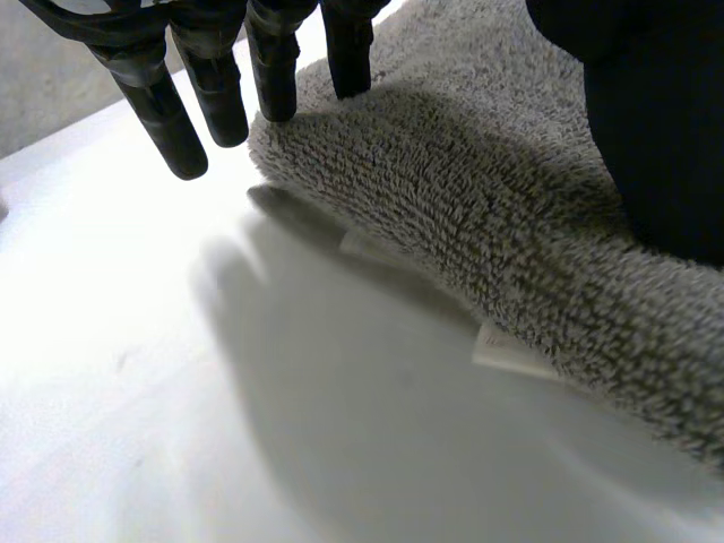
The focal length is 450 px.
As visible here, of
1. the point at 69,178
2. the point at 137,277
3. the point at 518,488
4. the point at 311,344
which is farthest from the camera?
the point at 69,178

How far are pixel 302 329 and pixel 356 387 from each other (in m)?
0.054

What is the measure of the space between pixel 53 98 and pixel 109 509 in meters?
0.514

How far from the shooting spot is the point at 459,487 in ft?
0.666

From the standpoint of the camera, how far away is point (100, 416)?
0.261 metres

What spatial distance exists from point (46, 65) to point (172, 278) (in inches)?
15.33

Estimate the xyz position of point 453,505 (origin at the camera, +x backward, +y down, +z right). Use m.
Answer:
(-0.199, 0.104, 0.041)

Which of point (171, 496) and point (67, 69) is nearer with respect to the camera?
point (171, 496)

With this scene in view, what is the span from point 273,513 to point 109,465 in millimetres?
101

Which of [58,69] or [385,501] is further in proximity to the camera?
[58,69]

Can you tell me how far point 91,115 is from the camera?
0.547 meters

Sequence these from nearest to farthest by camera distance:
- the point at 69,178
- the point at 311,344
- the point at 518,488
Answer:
1. the point at 518,488
2. the point at 311,344
3. the point at 69,178

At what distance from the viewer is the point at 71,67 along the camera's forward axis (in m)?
0.528

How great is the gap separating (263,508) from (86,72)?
565 millimetres

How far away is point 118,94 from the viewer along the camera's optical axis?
22.10 inches

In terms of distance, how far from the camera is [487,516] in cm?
19.5

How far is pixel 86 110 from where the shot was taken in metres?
0.554

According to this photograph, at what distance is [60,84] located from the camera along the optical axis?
530mm

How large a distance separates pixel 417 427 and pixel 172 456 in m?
0.133

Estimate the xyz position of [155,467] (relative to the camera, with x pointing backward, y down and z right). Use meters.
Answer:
(-0.236, 0.103, -0.111)

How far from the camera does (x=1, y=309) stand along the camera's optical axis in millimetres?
336

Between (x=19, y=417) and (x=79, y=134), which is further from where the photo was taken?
(x=79, y=134)

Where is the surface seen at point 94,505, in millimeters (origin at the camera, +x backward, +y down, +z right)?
(-230, 120, -140)
